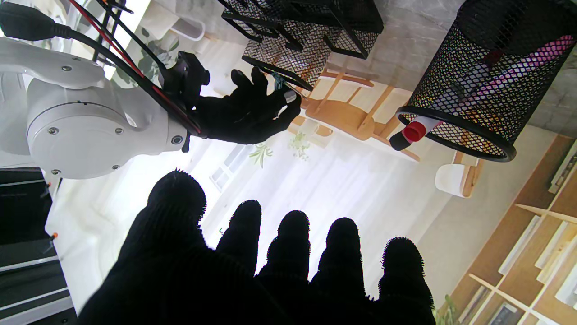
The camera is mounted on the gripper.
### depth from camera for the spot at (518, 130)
17.0 cm.

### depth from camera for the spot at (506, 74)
17.2 cm.

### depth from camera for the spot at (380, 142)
44.4 cm.

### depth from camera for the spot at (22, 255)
196.9 cm.

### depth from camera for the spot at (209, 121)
31.3 cm.

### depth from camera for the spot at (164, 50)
101.0 cm.

